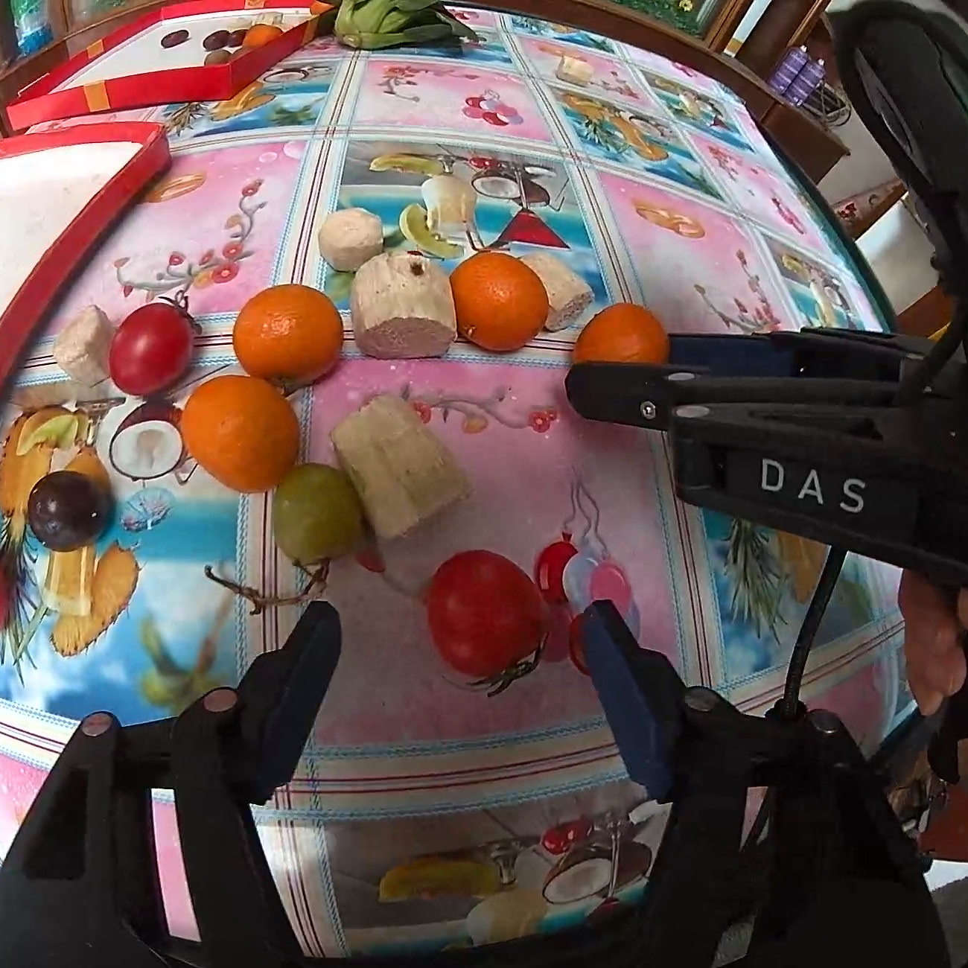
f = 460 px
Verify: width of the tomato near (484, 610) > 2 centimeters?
Yep.
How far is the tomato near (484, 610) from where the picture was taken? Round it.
11 centimeters.
